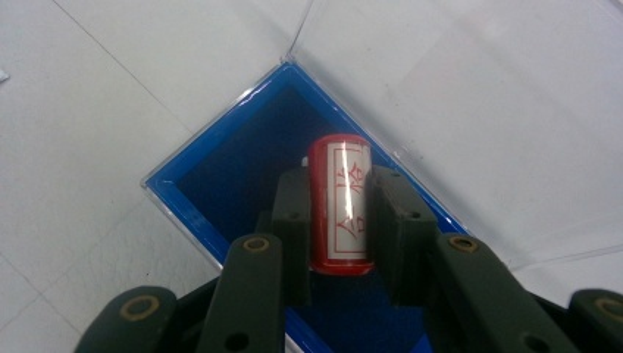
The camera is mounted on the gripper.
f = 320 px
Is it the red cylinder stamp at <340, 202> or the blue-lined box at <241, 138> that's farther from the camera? the blue-lined box
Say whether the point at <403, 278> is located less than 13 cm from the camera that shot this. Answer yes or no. yes
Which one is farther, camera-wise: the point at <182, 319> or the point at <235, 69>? the point at <235, 69>
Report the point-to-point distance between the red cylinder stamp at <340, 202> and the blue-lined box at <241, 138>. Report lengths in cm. about 6 cm
